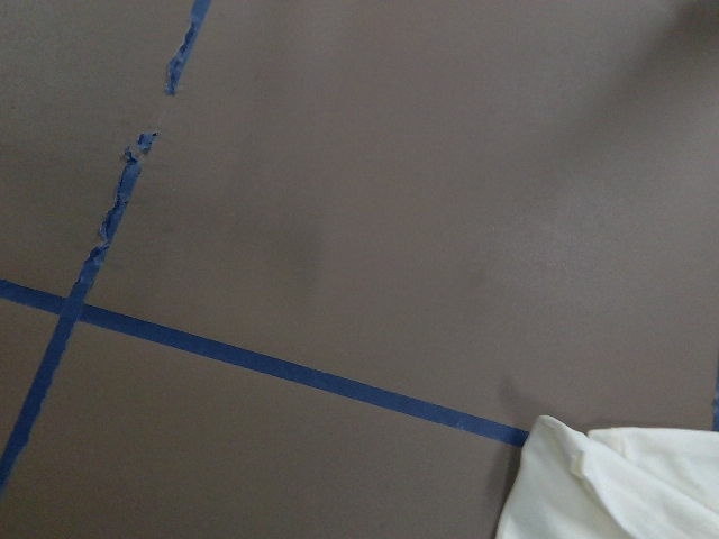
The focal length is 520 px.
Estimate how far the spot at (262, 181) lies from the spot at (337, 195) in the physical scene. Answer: around 4.7 centimeters
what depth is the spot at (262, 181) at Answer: around 32.4 centimeters
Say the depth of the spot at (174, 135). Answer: around 32.3 centimeters
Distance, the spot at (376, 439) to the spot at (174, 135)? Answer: around 22.1 centimeters
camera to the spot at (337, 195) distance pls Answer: around 32.9 centimeters
